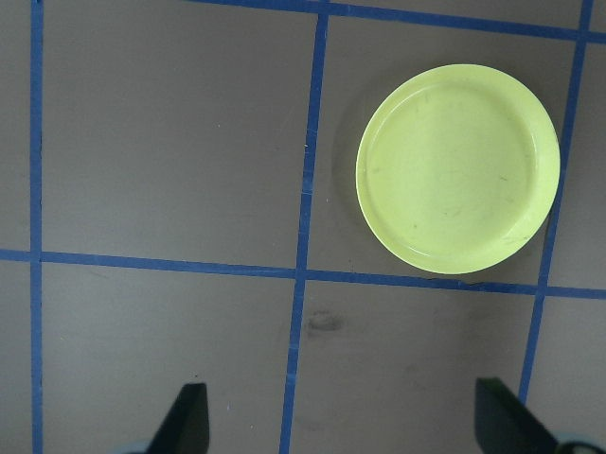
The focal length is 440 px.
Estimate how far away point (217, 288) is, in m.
0.411
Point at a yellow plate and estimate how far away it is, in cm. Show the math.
Pixel: (457, 165)
Endpoints: (457, 64), (457, 272)
Span in the image = 272 - 64 = 208 px
Physical span ≈ 18.5 cm
Depth = focal length × physical span / span in the image = 440 × 18.5 / 208 = 39.1 cm
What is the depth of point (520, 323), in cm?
43.1
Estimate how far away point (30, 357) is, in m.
0.414
